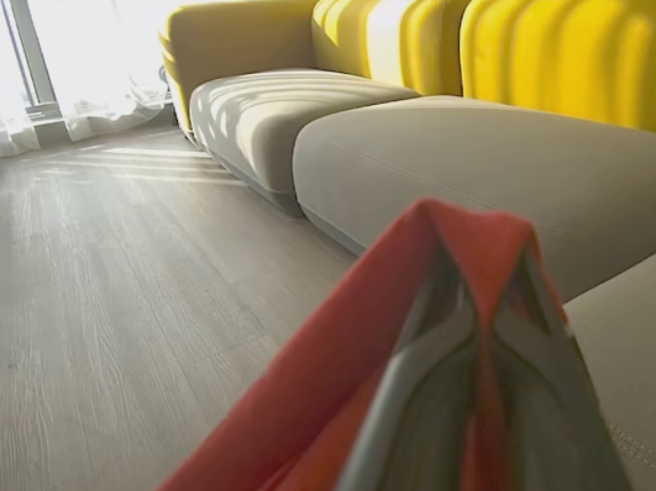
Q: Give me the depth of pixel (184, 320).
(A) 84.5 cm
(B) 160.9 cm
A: (B)
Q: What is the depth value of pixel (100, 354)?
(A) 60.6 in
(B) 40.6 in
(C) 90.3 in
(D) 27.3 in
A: (A)
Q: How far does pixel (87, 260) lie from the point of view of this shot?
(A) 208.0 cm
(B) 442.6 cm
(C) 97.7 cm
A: (A)
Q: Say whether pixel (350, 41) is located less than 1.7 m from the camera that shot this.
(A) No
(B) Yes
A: (A)
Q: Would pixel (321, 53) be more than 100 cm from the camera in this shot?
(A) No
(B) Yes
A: (B)
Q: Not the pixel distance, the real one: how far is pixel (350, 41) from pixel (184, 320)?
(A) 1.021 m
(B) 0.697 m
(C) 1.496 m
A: (C)
